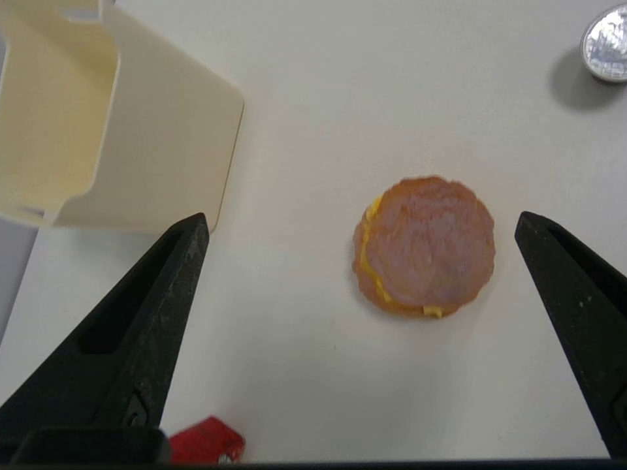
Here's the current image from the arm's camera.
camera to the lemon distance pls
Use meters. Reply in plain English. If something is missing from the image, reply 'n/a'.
n/a

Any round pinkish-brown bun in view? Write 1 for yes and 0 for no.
1

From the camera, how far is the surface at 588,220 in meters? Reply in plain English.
The image puts the surface at 588,220 at a depth of 0.212 metres.

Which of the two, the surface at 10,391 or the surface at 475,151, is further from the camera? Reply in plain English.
Seen from the camera, of the surface at 10,391 and the surface at 475,151 the further one is the surface at 10,391.

